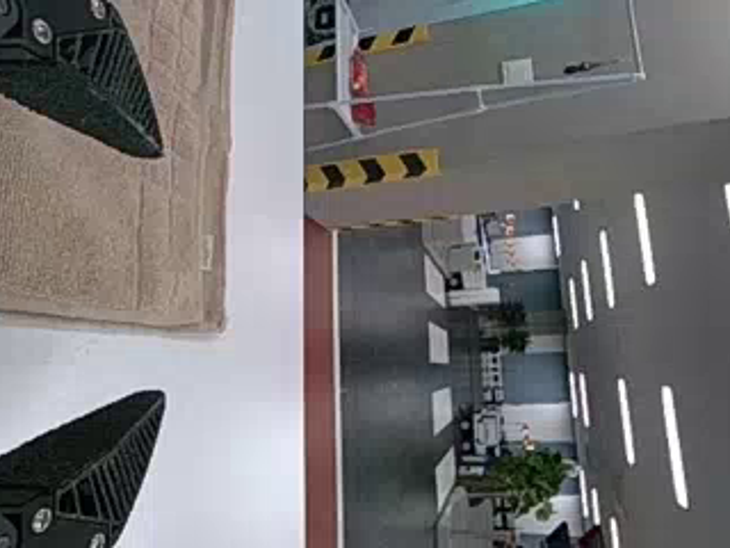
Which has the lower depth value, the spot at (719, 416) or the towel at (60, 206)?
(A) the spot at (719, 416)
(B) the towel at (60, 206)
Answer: (B) the towel at (60, 206)
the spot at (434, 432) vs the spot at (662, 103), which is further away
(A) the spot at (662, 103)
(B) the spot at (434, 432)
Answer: (B) the spot at (434, 432)
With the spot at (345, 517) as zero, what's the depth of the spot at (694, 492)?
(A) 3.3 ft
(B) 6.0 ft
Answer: (B) 6.0 ft
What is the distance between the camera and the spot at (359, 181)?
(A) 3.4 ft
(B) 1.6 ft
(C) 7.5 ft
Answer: (C) 7.5 ft
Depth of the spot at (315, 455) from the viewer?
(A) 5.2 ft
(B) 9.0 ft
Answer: (B) 9.0 ft
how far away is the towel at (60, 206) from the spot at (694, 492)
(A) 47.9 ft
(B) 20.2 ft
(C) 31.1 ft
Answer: (B) 20.2 ft
